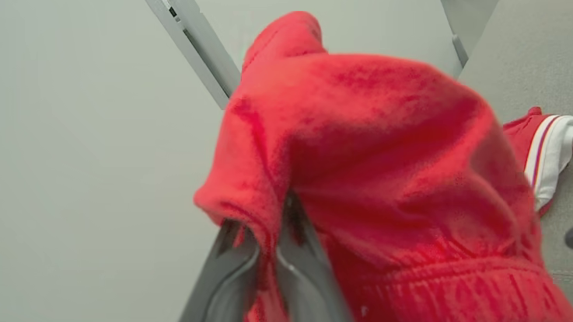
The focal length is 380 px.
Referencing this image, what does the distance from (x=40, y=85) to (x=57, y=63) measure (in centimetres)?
4.3

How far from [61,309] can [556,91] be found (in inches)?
32.45

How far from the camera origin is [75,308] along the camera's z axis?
50.8 cm

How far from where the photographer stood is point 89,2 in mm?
574

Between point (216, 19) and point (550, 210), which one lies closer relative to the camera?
point (550, 210)

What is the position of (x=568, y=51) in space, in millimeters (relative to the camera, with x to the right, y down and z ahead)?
(489, -189, 695)

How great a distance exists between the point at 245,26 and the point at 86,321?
0.61 meters

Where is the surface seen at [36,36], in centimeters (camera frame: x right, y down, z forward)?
(-35.2, -17.8, 51.4)

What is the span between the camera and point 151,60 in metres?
0.64

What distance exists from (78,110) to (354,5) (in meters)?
0.75

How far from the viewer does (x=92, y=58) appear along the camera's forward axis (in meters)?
0.57

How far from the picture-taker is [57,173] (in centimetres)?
51.4

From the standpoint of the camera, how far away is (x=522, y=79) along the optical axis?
707 millimetres

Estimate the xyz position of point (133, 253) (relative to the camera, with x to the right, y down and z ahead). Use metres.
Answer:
(-0.248, 0.149, 0.580)

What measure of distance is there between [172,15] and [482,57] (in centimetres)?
65.8

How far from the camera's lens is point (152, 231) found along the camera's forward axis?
0.61 metres

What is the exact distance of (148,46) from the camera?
638 mm

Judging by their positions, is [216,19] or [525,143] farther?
[216,19]

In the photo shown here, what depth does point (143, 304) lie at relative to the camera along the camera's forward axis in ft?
1.90

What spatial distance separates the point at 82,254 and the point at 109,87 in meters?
0.26
